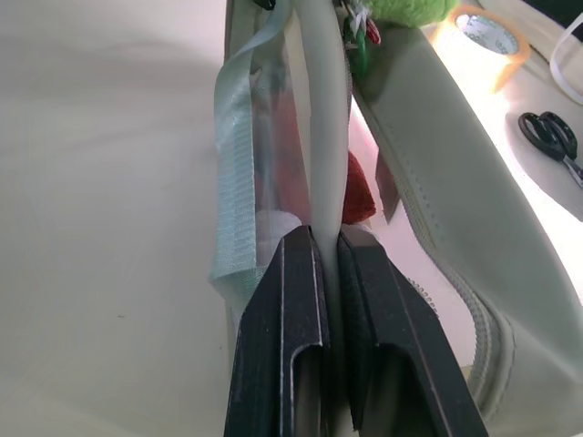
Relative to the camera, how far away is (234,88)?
0.148 m

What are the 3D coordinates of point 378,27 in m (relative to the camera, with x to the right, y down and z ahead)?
(0.031, -0.065, 0.121)

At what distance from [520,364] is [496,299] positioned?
0.062 ft

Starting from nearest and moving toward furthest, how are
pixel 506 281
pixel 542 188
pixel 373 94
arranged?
pixel 506 281 < pixel 373 94 < pixel 542 188

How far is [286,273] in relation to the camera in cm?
7.0

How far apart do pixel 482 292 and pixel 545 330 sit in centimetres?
1.6

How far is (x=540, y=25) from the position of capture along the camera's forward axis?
1.458ft

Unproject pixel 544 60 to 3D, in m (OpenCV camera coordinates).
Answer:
(0.326, -0.201, 0.454)

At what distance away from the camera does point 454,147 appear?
11.6cm

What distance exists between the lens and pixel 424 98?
124 millimetres

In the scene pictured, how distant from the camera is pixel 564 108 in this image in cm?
41.4

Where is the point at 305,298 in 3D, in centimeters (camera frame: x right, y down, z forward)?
(0.3, 1.4, 6.4)

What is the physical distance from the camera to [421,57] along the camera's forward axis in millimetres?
125

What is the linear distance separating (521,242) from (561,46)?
463 millimetres

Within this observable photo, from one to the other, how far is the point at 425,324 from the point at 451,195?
0.209 feet

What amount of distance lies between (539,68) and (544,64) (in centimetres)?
1.4

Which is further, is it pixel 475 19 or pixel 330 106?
pixel 475 19

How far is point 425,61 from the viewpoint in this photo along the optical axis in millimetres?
124

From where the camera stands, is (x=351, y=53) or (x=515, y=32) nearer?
(x=351, y=53)

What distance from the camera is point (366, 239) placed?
80 millimetres

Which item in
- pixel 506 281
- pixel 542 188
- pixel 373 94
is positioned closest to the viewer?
pixel 506 281

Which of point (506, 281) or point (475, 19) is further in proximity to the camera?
point (475, 19)

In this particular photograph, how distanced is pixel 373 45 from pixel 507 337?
0.099m
